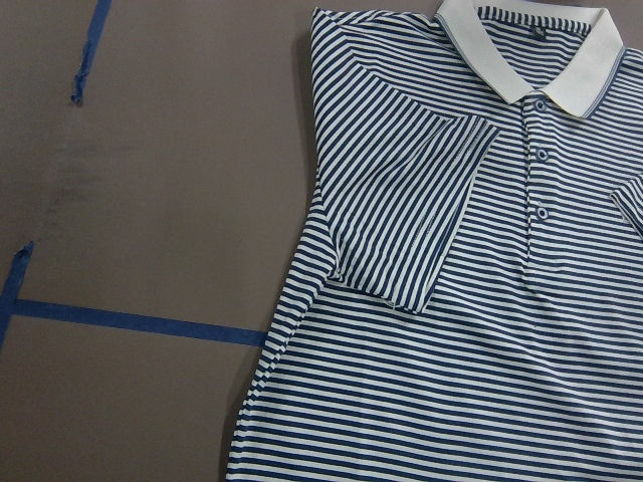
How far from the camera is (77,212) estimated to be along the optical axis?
0.316 meters

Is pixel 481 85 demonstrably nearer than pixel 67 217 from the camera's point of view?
No

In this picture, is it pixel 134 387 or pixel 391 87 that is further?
pixel 391 87

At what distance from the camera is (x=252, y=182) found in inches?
13.57

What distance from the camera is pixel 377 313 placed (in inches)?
12.76

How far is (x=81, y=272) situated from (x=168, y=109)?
0.133m

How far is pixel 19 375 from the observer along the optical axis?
0.929 feet

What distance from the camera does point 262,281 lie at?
0.326 m

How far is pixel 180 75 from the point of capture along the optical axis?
1.173 ft

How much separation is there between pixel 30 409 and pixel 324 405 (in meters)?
0.177

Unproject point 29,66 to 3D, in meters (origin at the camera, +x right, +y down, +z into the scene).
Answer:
(-0.213, -0.129, 0.339)

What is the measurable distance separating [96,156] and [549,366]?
0.355 m

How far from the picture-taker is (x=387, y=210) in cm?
35.2

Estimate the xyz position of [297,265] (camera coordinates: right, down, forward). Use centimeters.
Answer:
(-1.7, 1.5, 32.6)

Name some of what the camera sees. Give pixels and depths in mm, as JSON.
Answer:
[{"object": "folded sleeve", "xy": [403, 231], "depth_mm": 347}]

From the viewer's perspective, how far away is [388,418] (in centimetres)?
30.5
